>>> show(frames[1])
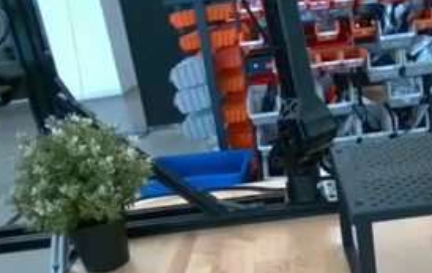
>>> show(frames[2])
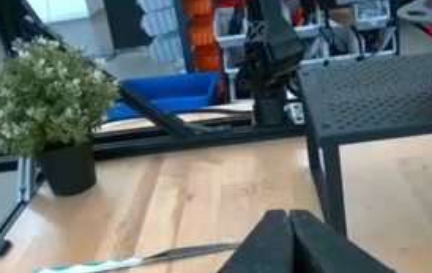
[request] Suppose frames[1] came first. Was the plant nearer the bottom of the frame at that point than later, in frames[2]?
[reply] yes
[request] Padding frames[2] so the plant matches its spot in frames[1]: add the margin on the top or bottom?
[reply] top
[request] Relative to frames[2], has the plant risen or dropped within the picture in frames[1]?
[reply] dropped
